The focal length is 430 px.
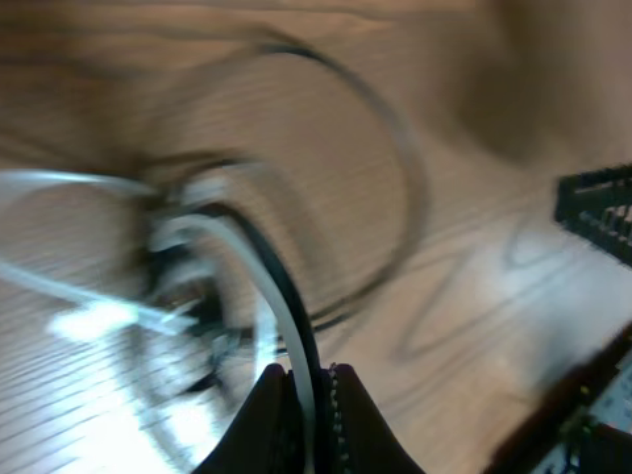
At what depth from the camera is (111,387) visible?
0.21m

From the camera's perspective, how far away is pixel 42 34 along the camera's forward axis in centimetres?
18.9

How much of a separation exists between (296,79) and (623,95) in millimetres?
428

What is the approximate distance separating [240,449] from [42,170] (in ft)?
0.61

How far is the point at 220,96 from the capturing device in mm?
236

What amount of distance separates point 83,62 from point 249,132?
0.09 m

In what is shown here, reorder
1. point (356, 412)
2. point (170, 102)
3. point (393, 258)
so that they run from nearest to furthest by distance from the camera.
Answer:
point (356, 412)
point (170, 102)
point (393, 258)

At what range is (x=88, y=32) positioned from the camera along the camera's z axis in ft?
0.65

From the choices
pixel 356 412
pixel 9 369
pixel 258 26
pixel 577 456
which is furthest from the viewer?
pixel 577 456

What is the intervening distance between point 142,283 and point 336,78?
0.17 m

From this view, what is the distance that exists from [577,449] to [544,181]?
0.25 m

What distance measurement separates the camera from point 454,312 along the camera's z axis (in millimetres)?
352

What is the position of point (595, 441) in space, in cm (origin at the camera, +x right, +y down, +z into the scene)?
(25.6, 18.7, 39.1)

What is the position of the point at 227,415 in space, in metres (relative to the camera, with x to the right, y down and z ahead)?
(-0.052, 0.104, 0.248)

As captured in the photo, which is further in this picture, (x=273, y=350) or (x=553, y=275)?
(x=553, y=275)

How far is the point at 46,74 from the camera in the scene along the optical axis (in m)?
0.19

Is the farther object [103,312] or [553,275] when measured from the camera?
[553,275]

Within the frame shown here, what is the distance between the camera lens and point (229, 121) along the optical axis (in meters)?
0.24

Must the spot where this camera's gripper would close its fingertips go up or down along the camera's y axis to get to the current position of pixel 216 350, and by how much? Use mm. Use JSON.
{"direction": "down", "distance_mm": 31}

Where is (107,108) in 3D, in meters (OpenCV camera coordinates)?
(-0.102, -0.062, 0.205)

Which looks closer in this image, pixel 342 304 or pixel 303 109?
pixel 303 109

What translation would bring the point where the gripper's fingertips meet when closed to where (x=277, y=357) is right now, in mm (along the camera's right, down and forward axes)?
(-21, 38, 158)

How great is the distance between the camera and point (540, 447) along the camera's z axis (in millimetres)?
399

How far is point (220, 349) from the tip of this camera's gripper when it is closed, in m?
0.16

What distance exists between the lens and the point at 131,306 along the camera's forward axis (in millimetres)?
216

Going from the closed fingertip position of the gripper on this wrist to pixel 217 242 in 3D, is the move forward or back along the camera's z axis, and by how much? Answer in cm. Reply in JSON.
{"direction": "forward", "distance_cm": 13.8}

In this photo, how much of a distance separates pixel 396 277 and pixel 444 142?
112 mm
